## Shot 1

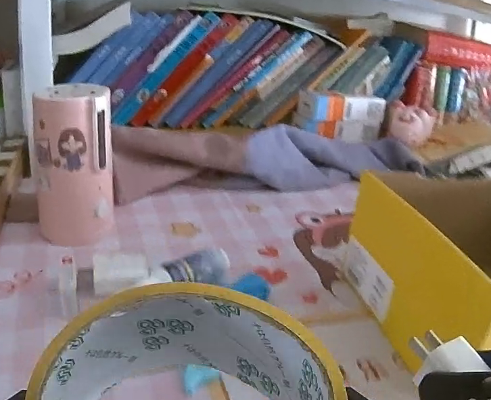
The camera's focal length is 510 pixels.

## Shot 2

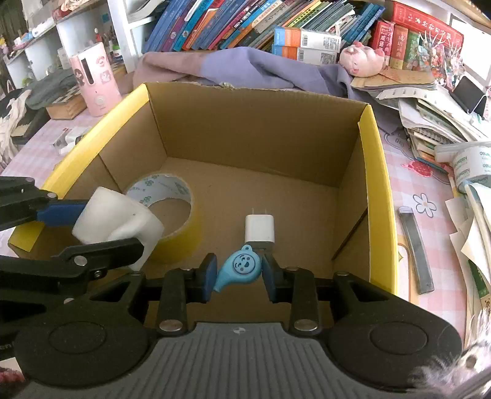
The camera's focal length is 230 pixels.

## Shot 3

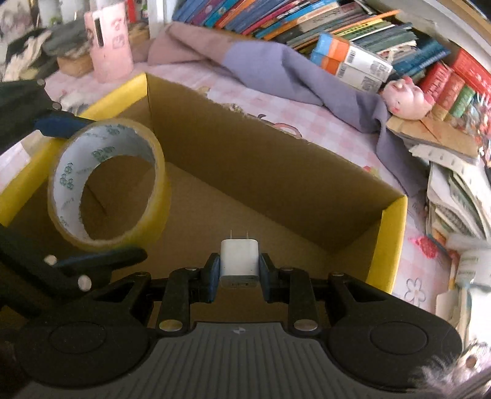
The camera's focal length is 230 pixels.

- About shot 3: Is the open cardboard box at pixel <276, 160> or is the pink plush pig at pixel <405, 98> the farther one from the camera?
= pink plush pig
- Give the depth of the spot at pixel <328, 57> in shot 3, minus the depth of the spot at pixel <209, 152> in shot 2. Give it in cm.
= 5.8
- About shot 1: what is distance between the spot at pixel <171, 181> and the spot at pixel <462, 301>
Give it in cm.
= 42.9
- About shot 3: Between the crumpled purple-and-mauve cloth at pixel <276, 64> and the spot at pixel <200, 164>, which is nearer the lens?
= spot at pixel <200, 164>
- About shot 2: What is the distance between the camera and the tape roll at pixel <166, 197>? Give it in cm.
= 25.5
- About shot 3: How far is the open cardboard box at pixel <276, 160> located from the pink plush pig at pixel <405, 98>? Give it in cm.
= 31.1
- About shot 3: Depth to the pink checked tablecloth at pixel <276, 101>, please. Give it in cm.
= 35.5
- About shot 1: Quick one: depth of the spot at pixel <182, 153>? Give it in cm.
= 67.3
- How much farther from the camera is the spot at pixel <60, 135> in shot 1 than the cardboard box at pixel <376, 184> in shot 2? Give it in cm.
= 35.0
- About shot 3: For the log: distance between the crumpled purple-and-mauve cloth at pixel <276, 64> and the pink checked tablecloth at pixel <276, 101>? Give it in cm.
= 7.2
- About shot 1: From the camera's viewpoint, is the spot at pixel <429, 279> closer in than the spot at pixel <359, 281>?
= yes
